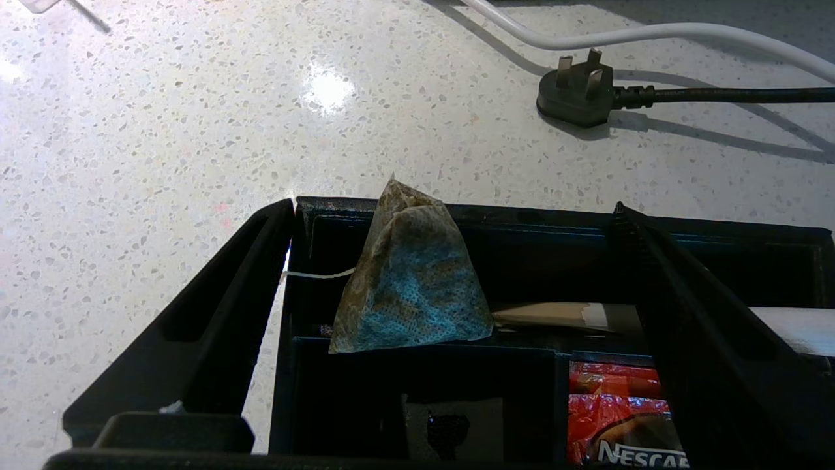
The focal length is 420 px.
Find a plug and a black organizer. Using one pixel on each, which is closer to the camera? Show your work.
Plug: pixel (575, 98), depth ~ 22.7 cm
Black organizer: pixel (549, 255), depth ~ 12.5 cm
Compare the depths: 12.5 < 22.7
Answer: black organizer
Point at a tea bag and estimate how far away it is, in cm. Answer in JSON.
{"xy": [413, 304], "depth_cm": 10.7}
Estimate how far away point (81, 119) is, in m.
0.239
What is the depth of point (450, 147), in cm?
23.9
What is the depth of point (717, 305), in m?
0.083
